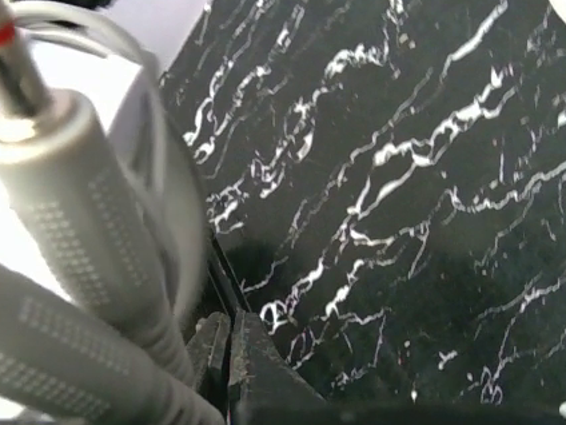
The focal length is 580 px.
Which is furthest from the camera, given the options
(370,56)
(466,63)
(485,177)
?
(370,56)

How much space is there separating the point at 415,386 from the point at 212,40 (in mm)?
453

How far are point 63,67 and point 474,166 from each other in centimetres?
28.9

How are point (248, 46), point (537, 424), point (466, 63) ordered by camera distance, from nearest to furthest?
1. point (537, 424)
2. point (466, 63)
3. point (248, 46)

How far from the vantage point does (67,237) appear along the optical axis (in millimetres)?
63

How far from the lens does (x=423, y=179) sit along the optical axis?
42.0 centimetres

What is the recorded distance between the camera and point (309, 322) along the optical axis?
1.536ft

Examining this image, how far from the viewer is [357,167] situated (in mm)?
469

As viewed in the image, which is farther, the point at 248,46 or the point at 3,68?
the point at 248,46

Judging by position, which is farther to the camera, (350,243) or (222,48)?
(222,48)

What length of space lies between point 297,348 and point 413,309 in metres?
0.115

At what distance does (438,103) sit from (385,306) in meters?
0.151

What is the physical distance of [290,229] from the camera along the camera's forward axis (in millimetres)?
508

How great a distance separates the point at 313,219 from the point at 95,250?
428 millimetres

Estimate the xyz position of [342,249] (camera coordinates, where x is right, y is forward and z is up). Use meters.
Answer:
(0.046, 0.460, -0.030)

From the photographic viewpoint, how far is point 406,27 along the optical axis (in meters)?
0.463

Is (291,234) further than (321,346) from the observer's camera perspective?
Yes

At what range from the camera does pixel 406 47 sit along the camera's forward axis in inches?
18.04

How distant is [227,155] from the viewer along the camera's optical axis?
60.0 centimetres

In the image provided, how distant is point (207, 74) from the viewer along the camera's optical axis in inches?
26.10

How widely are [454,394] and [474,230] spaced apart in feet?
0.349

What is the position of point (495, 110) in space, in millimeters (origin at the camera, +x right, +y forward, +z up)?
(139, 390, 66)

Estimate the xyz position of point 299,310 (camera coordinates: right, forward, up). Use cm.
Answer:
(1.3, 47.9, -8.2)
